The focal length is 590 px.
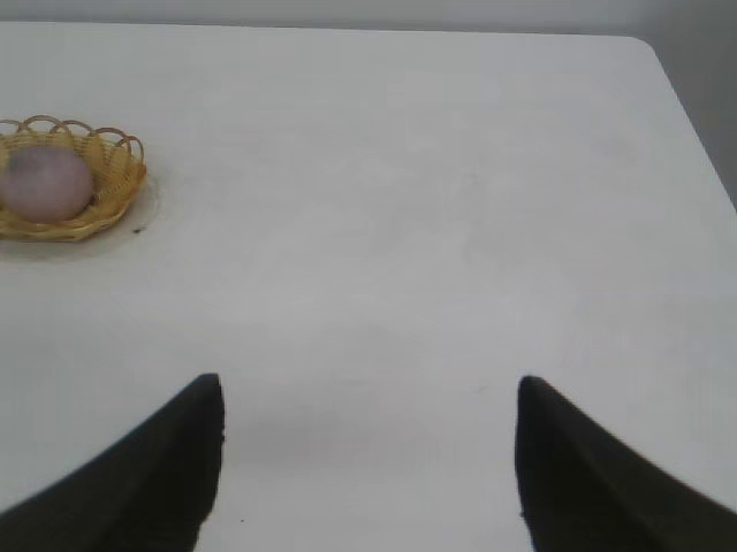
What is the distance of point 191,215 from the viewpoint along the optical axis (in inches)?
18.24

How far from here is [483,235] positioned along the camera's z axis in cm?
45.1

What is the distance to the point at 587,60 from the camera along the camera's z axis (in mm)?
614

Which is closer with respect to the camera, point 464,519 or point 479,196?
point 464,519

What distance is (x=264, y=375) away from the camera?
0.371 metres

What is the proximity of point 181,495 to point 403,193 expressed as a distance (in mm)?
400

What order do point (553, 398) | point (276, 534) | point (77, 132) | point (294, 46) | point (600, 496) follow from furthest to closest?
point (294, 46)
point (77, 132)
point (276, 534)
point (553, 398)
point (600, 496)

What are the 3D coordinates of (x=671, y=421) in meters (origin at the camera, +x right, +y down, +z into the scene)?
(0.177, 0.093, 0.352)

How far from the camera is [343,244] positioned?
44.4cm

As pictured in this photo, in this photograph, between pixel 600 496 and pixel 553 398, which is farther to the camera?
pixel 553 398

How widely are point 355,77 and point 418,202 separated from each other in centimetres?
19.0

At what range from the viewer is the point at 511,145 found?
52.4 centimetres

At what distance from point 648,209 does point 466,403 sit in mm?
234

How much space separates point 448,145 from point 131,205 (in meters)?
0.270

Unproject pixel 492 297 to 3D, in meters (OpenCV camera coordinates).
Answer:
(0.084, 0.023, 0.412)

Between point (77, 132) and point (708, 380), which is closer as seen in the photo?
point (708, 380)

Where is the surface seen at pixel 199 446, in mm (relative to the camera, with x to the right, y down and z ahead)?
(-30, 32, 104)

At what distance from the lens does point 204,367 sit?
375mm

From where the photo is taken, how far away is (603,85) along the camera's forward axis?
0.585 metres

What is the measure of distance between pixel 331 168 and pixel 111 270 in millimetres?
190

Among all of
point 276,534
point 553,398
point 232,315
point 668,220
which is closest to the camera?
point 553,398

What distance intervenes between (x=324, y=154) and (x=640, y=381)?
11.97 inches

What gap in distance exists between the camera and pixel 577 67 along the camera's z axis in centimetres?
60.6
